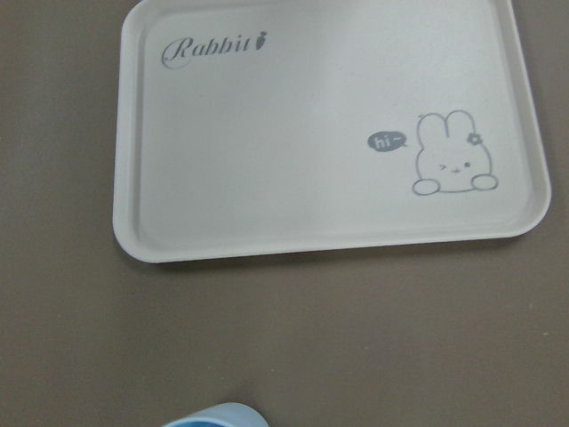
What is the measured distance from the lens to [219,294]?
0.291 metres

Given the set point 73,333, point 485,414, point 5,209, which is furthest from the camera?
point 5,209

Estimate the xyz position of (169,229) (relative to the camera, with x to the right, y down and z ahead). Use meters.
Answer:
(-0.086, 0.013, 0.304)

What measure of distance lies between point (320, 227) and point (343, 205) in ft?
0.076

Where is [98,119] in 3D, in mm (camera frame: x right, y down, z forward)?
(-151, -74, 330)

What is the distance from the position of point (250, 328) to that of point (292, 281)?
0.044 m

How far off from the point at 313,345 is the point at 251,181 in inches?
4.95

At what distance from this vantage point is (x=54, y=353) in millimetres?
290

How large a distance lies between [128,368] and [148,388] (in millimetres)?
19

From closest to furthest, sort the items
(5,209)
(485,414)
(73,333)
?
(485,414) → (73,333) → (5,209)

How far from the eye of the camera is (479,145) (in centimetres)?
30.1

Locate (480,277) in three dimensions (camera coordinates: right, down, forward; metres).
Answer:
(0.133, 0.045, 0.281)

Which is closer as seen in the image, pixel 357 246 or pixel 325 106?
pixel 357 246

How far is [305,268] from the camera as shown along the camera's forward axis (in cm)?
29.1

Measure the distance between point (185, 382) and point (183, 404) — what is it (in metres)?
0.014

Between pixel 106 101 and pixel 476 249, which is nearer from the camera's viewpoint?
pixel 476 249

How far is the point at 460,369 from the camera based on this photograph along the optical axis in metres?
0.269

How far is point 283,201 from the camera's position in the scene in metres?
0.302

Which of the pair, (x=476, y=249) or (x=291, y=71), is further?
(x=291, y=71)

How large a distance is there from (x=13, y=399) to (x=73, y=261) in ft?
0.335

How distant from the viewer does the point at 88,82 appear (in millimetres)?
339

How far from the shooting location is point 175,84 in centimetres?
33.2

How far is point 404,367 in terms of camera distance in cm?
27.2
